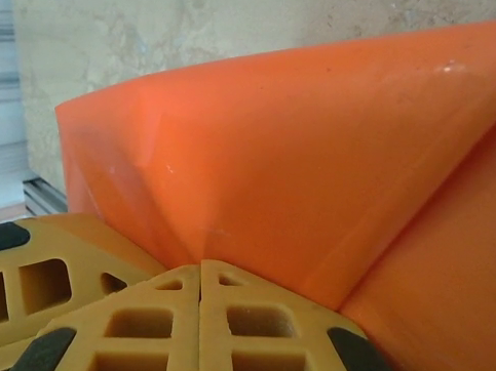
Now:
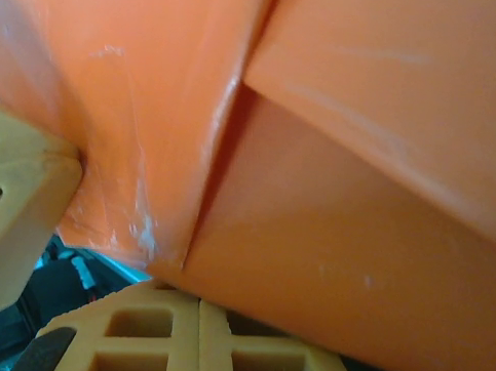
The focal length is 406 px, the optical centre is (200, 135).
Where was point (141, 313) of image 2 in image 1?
on the gripper
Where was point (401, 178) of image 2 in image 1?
out of view
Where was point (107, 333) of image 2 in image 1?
on the gripper
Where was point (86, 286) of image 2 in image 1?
hidden
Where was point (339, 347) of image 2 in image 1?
on the gripper
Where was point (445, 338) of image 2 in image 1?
out of view
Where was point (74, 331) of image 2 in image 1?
on the gripper
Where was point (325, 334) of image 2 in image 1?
on the gripper
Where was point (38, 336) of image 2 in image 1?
on the gripper
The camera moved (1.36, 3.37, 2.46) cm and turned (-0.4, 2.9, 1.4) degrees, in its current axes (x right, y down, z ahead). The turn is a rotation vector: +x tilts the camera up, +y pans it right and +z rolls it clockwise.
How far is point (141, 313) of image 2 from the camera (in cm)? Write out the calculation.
Same point in image 1: it moves with the camera, so can't triangulate
Estimated depth ≈ 7.3 cm
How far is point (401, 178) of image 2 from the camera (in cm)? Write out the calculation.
Same point in image 1: out of view, so can't triangulate
Estimated depth ≈ 3.3 cm
